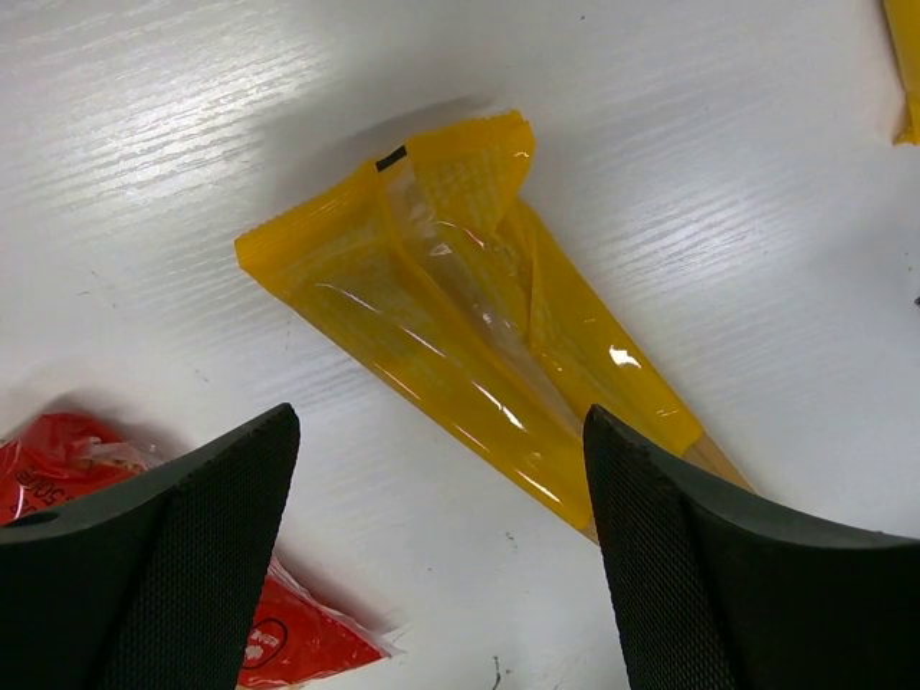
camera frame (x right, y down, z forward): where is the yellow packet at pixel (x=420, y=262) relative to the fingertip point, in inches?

-0.2, -1.7, 0.9

